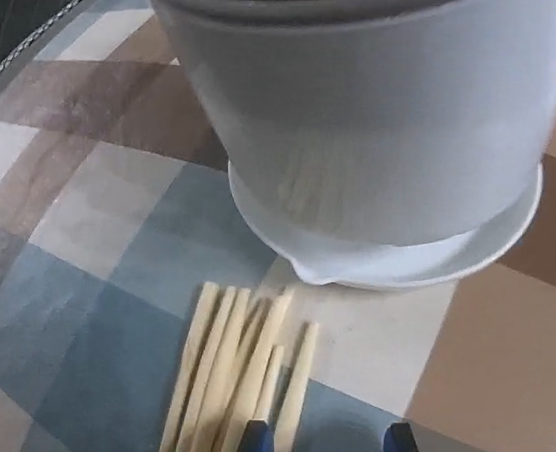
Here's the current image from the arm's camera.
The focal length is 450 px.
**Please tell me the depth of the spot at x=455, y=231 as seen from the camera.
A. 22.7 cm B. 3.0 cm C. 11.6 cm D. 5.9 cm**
C. 11.6 cm

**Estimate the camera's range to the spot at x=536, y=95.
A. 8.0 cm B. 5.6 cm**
A. 8.0 cm

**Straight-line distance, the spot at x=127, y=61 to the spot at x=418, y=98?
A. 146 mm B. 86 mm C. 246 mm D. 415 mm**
C. 246 mm

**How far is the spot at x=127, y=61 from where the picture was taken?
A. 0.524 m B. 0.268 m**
B. 0.268 m

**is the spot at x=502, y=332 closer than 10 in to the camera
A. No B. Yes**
B. Yes

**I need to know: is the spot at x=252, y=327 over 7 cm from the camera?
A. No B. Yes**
B. Yes

